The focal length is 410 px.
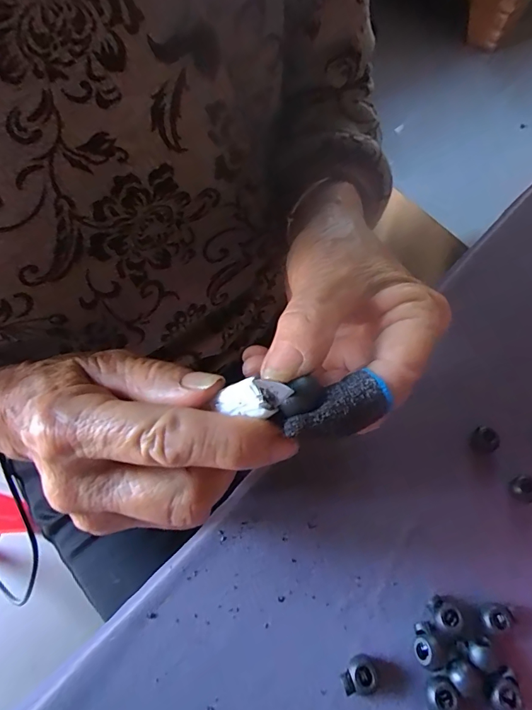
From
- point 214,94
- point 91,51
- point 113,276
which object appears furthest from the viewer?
point 113,276

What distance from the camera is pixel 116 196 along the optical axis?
0.185 m

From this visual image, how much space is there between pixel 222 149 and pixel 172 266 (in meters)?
0.066

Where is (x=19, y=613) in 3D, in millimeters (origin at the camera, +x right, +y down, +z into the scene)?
(-538, 564, 892)

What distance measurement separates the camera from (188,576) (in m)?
0.229

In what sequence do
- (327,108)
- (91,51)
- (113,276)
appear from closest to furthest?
(91,51) → (113,276) → (327,108)

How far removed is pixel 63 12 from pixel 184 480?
16.3 centimetres

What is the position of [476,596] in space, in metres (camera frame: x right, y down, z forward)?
(0.114, 0.130, 0.222)

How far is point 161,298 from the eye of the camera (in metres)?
0.235

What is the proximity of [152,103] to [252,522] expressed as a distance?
22.1 centimetres

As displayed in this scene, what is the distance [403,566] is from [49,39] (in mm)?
287

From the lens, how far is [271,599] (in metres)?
0.223

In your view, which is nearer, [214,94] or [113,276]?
[214,94]

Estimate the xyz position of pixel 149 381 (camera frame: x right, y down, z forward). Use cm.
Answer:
(-4.4, 1.0, 15.2)

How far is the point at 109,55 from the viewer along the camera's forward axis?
148 millimetres

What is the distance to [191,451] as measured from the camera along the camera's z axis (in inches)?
5.18

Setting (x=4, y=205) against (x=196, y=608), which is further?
(x=196, y=608)

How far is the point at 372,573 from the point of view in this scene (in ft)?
0.756

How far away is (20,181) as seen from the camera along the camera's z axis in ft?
0.509

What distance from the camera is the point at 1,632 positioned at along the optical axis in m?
0.837

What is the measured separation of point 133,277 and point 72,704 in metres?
0.215

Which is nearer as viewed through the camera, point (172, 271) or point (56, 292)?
point (56, 292)

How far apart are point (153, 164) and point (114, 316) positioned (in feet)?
0.259
